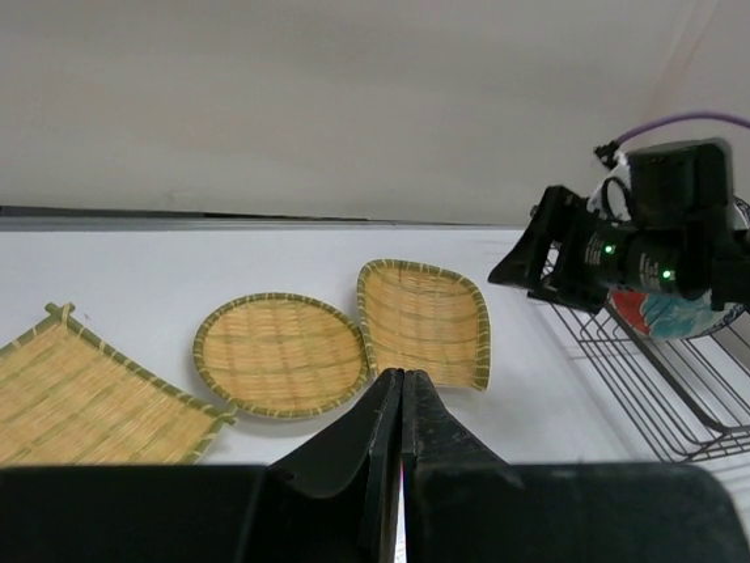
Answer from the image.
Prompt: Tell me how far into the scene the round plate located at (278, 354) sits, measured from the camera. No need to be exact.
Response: 54 centimetres.

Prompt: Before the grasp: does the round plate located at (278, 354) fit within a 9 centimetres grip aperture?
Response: No.

